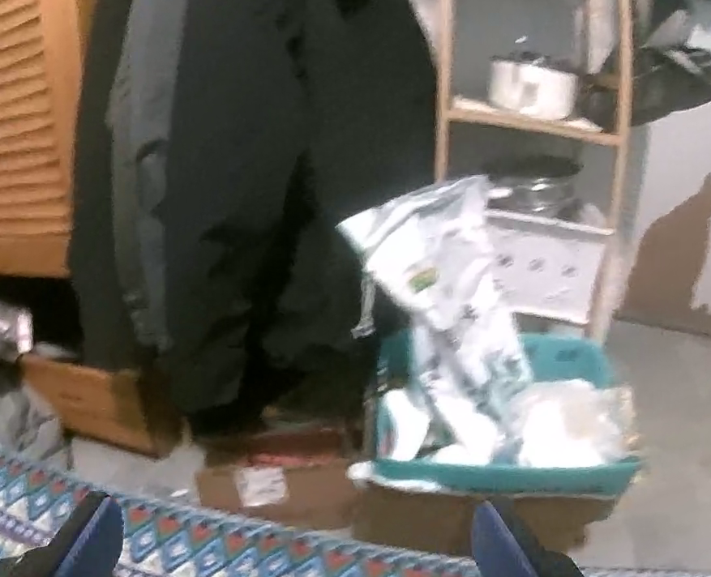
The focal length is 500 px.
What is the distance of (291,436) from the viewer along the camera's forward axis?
0.866 metres

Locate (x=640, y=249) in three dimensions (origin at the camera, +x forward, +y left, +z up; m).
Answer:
(1.507, -0.971, 0.167)

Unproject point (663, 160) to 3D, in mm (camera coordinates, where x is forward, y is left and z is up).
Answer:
(1360, -993, 448)

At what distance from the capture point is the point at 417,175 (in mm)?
737

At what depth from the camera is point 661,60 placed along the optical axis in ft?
2.115

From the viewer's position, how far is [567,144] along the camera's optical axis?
95.0cm

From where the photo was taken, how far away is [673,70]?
25.08 inches

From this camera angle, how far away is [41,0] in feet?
1.830

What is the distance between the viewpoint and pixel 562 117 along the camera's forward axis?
74.5 centimetres

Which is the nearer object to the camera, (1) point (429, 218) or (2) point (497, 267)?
(1) point (429, 218)

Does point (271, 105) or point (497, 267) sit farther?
point (497, 267)

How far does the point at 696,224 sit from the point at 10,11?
6.229 ft

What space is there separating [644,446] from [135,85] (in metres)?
1.290

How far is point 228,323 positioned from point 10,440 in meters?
0.597

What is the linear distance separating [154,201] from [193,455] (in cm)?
61.2

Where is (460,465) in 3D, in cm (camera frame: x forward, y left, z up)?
(54.0, -12.3, -19.8)

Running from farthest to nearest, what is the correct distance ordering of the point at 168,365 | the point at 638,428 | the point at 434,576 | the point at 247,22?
the point at 638,428 → the point at 168,365 → the point at 247,22 → the point at 434,576

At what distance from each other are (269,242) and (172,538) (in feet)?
1.224

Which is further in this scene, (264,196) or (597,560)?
(597,560)

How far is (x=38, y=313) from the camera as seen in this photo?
987mm

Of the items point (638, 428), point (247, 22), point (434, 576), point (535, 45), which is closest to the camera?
point (434, 576)

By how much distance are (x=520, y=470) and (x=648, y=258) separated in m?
1.315

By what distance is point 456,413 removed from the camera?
0.617 m
